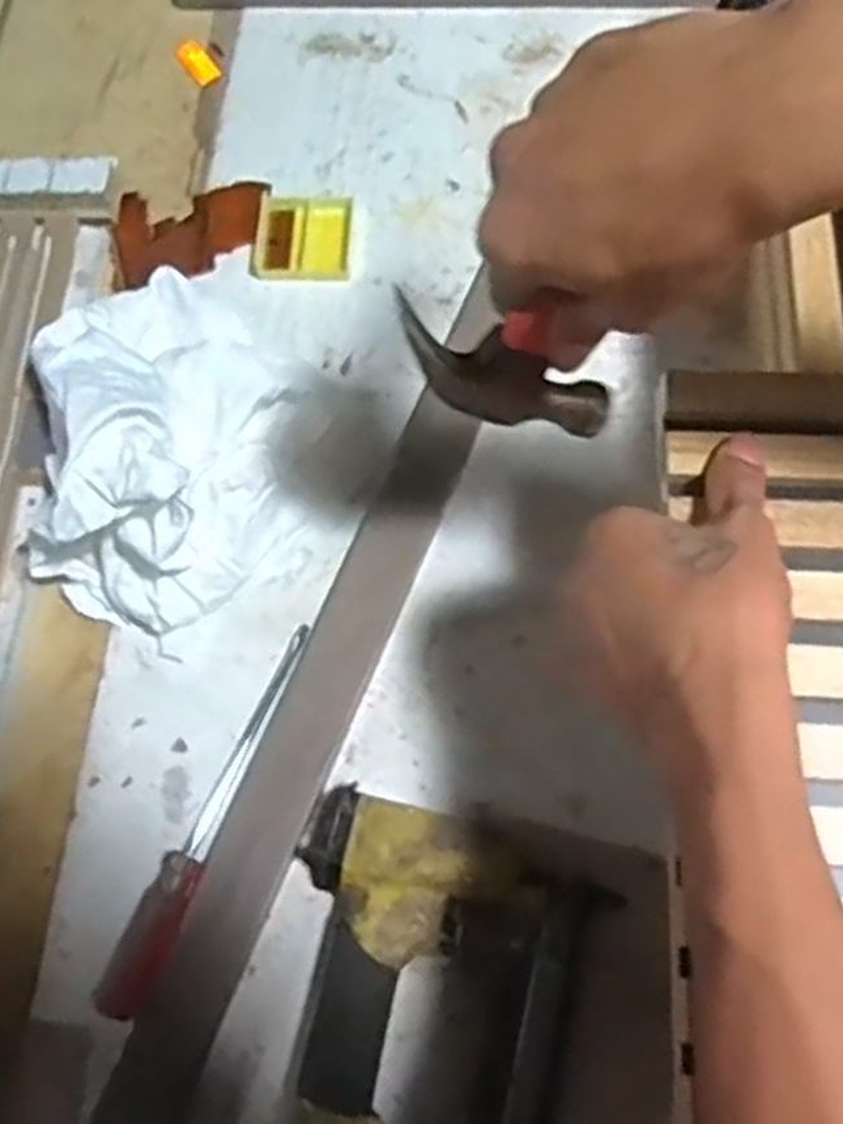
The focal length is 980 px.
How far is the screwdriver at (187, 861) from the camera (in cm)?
53.3
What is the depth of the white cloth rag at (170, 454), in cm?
56.7
